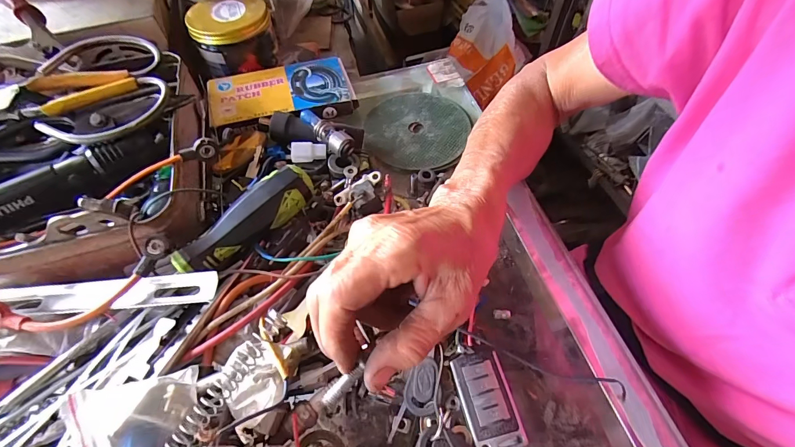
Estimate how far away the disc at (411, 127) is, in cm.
37.3
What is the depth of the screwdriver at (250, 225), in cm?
27.0
